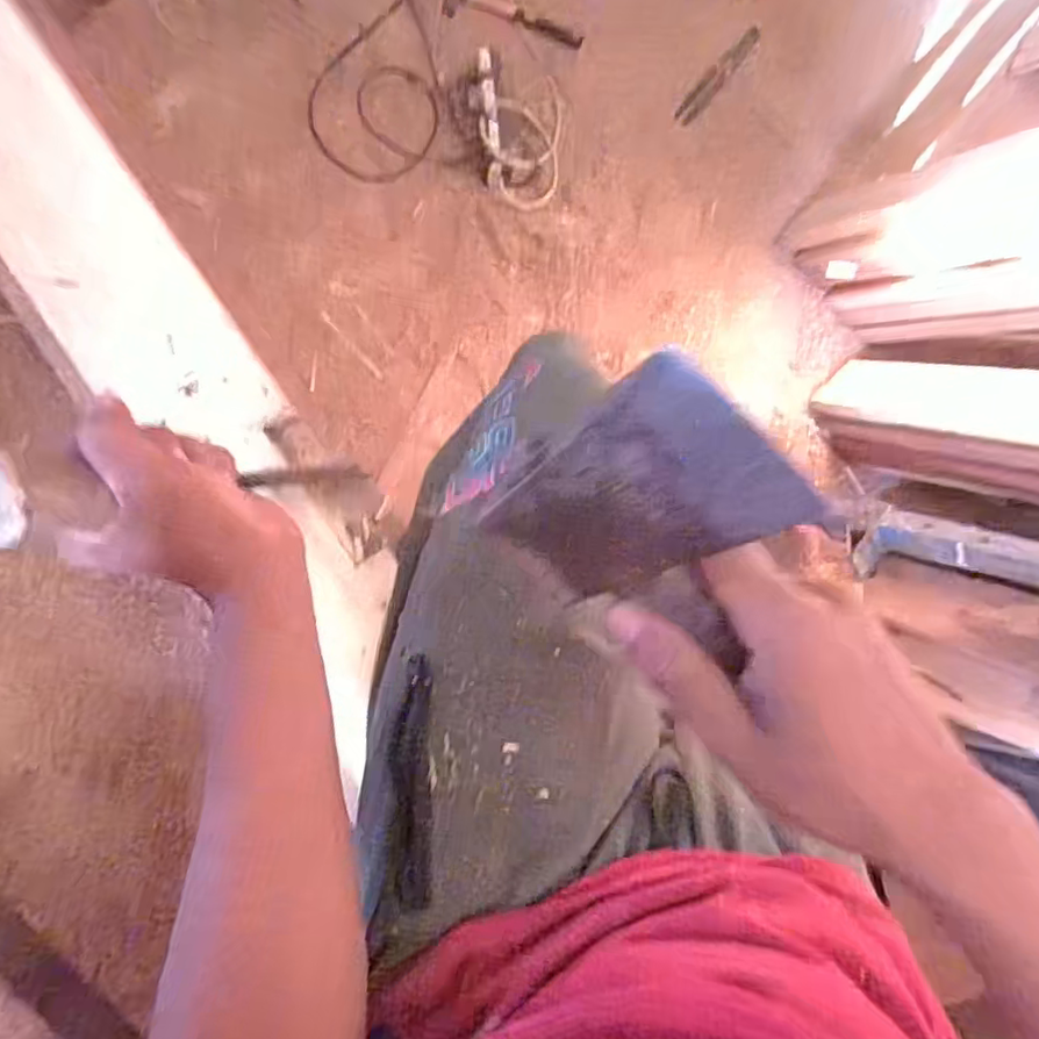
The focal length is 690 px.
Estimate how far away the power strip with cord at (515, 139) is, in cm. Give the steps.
Opposite edges: (481, 47), (539, 209)
Real size across the line of sight ≈ 31.6 cm
Size in pixels = sqrt((539 - 481)^2 + (209 - 47)^2) = 172 px
Distance = focal length * real size / size in pixels = 690 * 31.6 / 172 = 126.8 cm
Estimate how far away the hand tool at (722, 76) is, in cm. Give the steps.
Opposite edges: (759, 28), (678, 122)
Real size across the line of sight ≈ 24.1 cm
Size in pixels = sqrt((759 - 678)^2 + (122 - 28)^2) = 124 px
Distance = focal length * real size / size in pixels = 690 * 24.1 / 124 = 134.1 cm
